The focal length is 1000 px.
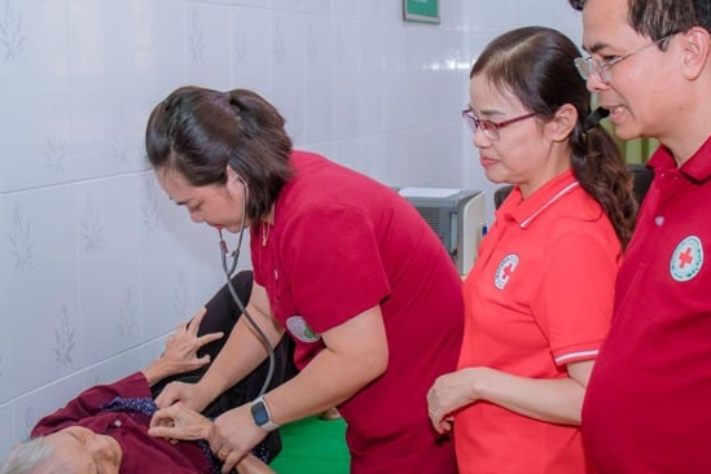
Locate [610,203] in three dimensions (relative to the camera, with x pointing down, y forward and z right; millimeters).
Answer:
(-52, 1606, 407)

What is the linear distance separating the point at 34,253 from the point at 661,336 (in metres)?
1.35

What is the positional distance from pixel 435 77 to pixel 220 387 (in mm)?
2367

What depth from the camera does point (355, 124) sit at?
11.4 feet

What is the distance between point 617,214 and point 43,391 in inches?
49.3

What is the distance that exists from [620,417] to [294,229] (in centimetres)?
67

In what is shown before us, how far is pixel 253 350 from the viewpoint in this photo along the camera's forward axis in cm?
224

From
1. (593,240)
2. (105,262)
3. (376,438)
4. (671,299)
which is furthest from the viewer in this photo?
(105,262)

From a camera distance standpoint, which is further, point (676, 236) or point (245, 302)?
point (245, 302)

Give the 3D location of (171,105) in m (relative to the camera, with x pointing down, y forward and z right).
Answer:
(-0.23, 1.79, -0.33)

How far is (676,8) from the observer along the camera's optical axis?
3.79 feet

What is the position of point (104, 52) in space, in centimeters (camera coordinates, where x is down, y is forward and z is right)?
(-41, 224, -56)

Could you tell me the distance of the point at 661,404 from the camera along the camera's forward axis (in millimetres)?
1201

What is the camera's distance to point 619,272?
140 cm

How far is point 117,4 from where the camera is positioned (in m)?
2.27

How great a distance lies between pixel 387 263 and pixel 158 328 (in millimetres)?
903

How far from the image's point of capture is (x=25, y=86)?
6.62 ft

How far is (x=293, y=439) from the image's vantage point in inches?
97.9

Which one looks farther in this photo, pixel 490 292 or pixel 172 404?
pixel 172 404

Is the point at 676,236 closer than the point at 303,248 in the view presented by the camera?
Yes

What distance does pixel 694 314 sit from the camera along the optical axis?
3.75 feet

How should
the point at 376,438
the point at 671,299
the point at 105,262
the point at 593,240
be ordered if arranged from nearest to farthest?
the point at 671,299 → the point at 593,240 → the point at 376,438 → the point at 105,262

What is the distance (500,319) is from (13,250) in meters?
1.01
